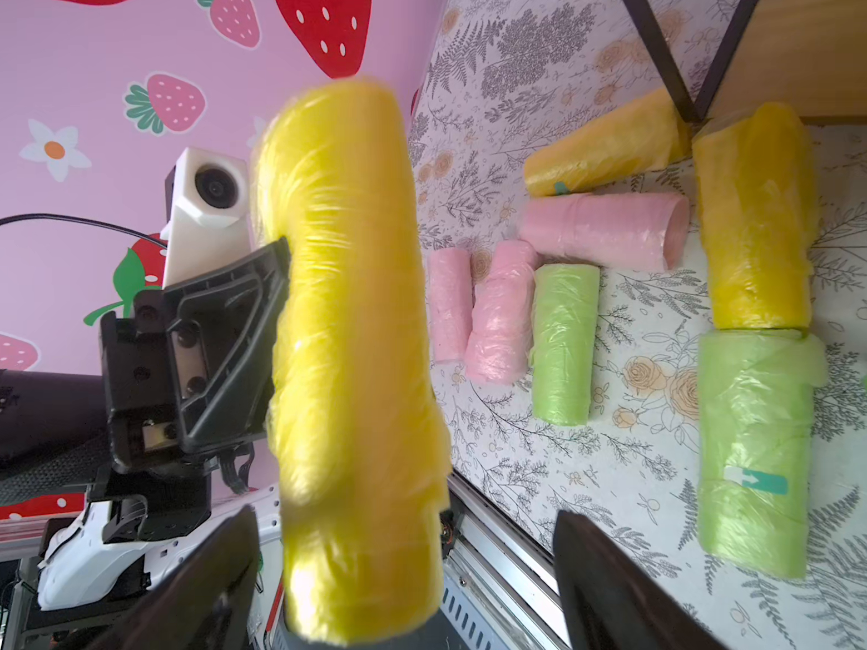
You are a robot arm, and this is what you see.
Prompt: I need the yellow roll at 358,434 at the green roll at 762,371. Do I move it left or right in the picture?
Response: Right.

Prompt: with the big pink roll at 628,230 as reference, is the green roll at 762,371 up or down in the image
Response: Down.

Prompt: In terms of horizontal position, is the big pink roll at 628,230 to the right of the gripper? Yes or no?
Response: Yes.

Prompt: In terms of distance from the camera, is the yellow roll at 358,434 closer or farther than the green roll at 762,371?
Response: Closer.

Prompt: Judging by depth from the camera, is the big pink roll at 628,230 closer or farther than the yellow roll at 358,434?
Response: Farther.

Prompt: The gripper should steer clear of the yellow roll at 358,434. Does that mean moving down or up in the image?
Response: Down.

